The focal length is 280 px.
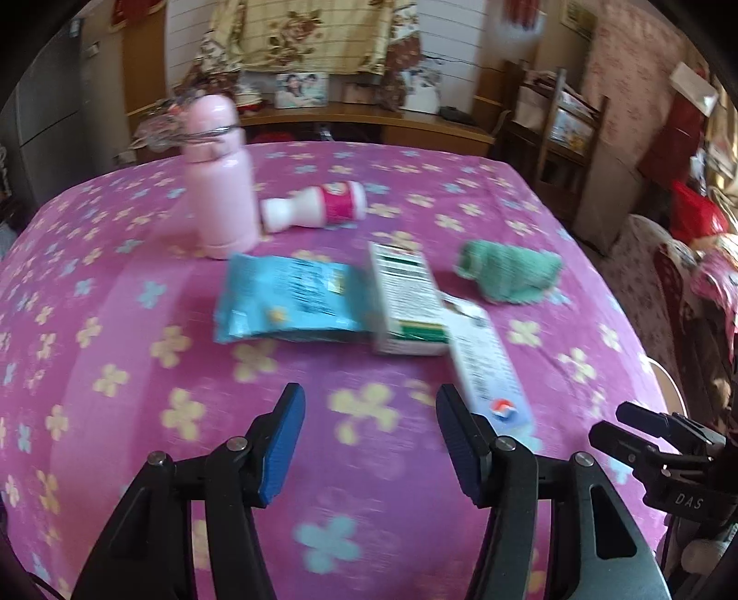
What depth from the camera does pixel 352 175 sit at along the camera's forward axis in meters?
0.428

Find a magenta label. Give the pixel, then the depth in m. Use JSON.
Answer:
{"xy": [341, 204], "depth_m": 0.287}

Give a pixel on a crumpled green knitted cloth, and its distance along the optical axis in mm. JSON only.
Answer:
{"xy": [507, 273], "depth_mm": 231}

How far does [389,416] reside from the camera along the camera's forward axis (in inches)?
7.27

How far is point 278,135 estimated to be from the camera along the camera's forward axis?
1.102 meters

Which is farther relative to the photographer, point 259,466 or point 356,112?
point 356,112

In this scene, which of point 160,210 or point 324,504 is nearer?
point 324,504

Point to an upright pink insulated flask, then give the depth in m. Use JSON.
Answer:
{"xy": [222, 184], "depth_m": 0.209}

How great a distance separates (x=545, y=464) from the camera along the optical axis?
0.221 feet

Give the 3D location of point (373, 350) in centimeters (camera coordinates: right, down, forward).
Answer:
(0.4, 2.6, 21.8)

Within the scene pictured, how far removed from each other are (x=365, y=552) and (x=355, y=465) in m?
0.059

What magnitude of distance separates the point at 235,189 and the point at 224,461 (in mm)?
238

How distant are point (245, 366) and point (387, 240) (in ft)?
0.672

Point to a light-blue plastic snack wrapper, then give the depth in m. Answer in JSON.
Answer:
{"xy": [290, 300], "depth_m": 0.181}

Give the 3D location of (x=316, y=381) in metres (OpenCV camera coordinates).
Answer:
(-0.037, 0.046, 0.197)

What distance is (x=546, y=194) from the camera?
1088 mm

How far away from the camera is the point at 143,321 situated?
0.208 m

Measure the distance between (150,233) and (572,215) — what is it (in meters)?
1.702

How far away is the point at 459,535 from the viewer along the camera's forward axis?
133mm

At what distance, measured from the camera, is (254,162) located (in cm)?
45.5

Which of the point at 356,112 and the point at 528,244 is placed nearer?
the point at 528,244
